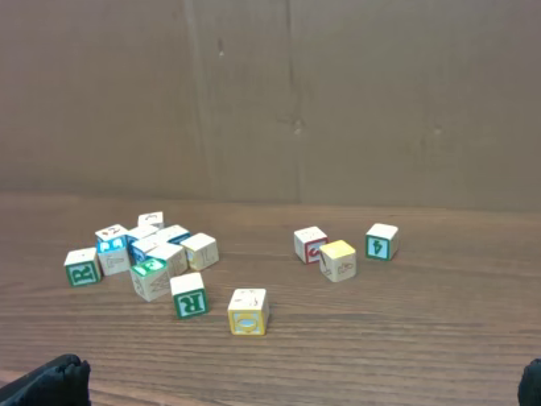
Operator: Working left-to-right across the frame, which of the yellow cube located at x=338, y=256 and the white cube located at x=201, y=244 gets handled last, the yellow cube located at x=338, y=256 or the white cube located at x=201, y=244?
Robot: the yellow cube
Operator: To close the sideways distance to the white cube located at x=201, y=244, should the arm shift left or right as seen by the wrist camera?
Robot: left
